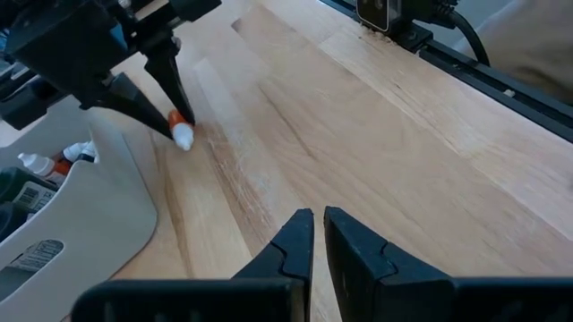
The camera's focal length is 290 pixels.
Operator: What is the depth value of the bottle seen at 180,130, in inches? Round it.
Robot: 10 inches
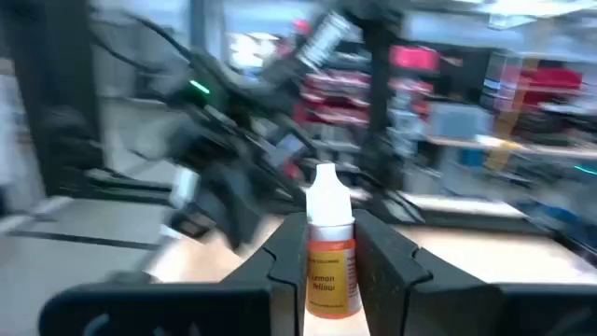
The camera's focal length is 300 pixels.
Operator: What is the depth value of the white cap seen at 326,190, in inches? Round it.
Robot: 4 inches
